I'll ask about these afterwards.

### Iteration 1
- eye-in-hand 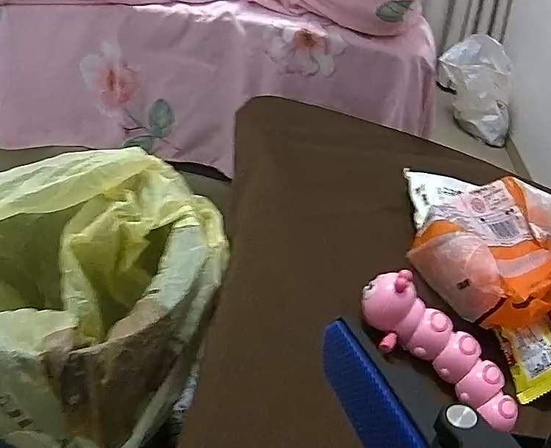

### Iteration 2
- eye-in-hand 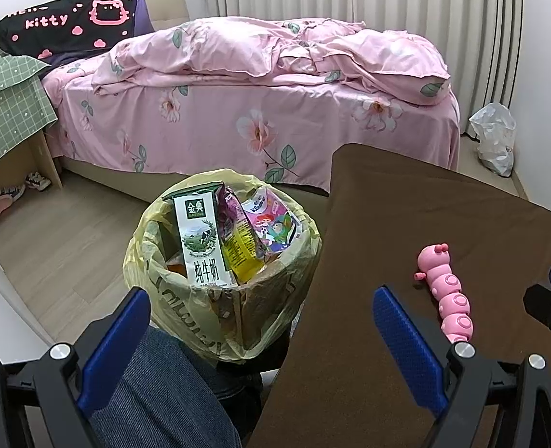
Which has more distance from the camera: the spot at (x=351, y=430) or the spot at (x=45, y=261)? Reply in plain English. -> The spot at (x=45, y=261) is the more distant one.
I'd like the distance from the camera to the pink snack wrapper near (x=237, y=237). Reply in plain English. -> 15.2 inches.
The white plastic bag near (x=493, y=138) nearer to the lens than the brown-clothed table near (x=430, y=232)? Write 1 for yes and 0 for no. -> 0
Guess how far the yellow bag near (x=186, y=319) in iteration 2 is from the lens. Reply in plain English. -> Close to 11.9 inches.
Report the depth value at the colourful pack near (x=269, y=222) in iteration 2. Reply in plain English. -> Approximately 15.7 inches.
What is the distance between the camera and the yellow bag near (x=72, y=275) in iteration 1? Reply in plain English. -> Somewhere near 12.2 inches.
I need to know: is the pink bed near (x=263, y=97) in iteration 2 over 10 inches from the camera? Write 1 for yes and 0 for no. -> 1
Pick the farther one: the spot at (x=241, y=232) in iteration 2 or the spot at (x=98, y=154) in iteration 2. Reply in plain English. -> The spot at (x=98, y=154) in iteration 2 is deeper.
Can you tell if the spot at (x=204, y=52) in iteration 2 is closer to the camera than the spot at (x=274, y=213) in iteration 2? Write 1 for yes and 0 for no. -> 0
